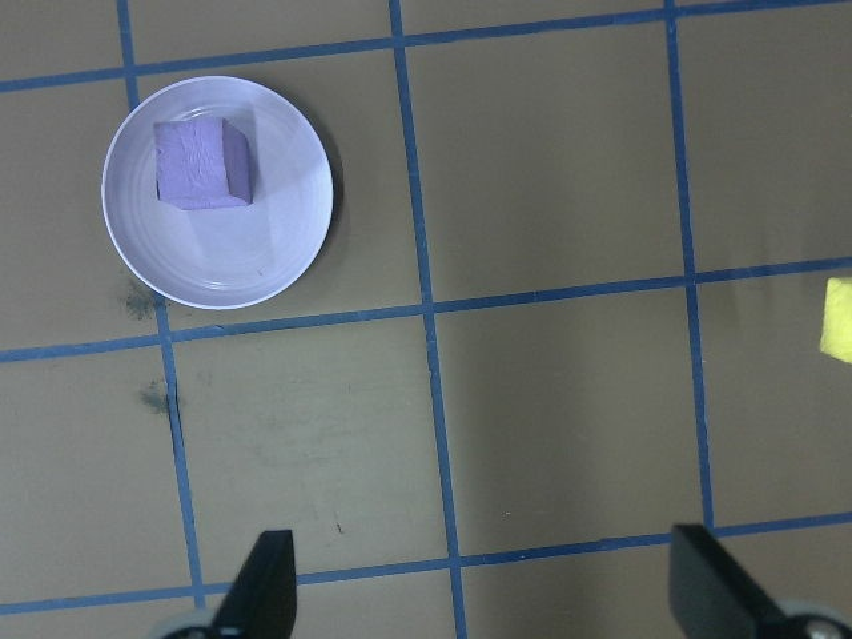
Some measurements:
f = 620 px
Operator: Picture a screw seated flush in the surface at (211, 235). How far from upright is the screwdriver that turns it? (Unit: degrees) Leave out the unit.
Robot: 2
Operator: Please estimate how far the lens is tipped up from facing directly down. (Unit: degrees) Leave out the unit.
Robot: 3
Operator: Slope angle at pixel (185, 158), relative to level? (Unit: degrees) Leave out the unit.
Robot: 2
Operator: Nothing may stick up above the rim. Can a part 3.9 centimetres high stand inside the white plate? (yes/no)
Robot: no
